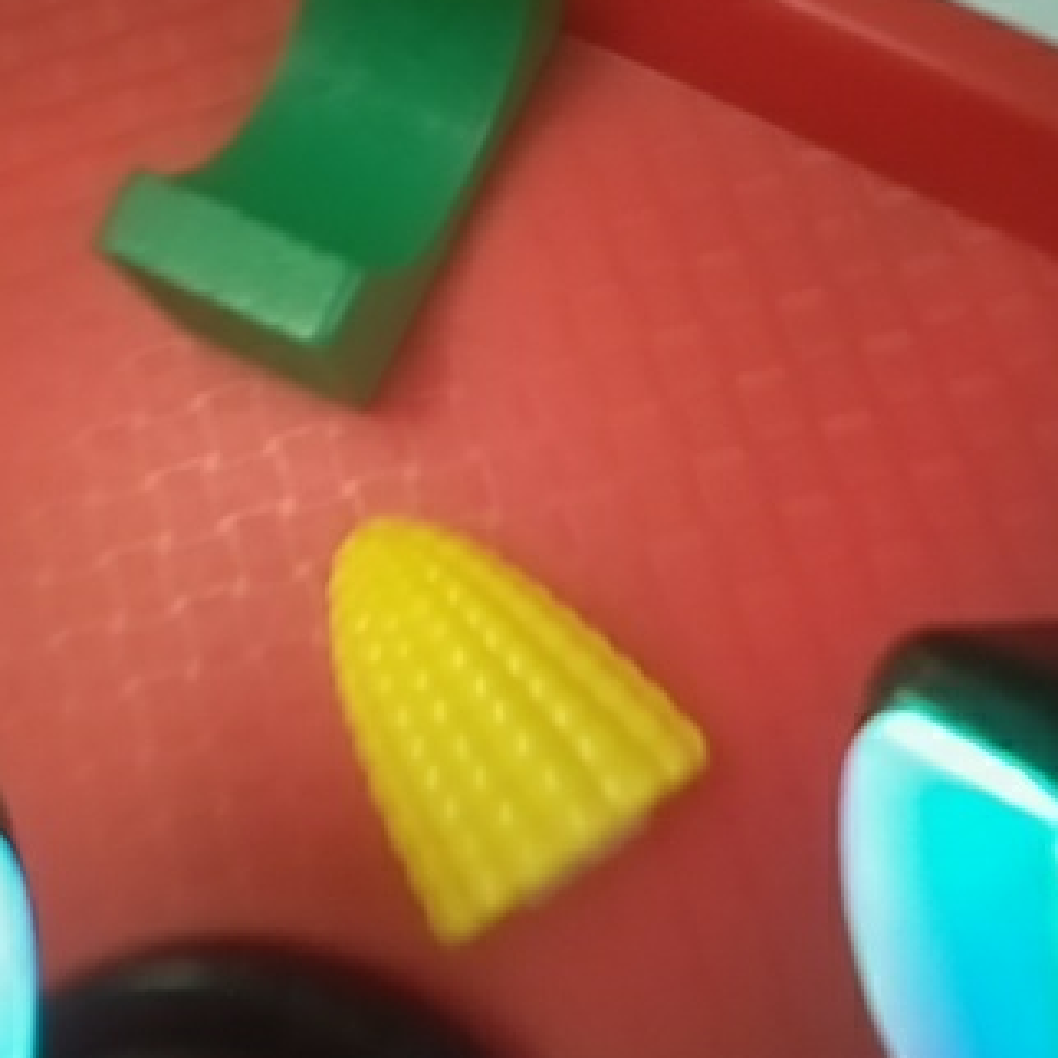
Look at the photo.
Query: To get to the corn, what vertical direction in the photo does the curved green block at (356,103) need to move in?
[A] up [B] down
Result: B
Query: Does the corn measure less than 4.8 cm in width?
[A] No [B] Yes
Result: B
